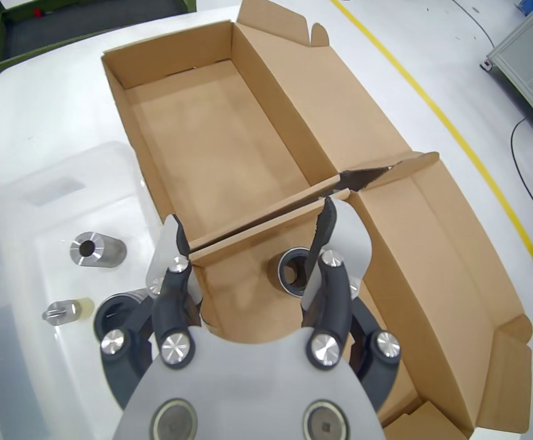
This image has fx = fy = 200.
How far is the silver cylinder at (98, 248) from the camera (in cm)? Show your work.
True size: about 3.8 cm
Opposite edges: (97, 267), (99, 233)
Apparent size = sqrt((99 - 97)^2 + (267 - 233)^2) = 34 px
Depth = focal length * true size / apparent size = 200 * 3.8 / 34 = 22.4 cm
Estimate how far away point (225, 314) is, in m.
0.251
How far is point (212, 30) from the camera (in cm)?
31.4
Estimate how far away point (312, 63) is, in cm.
38.4
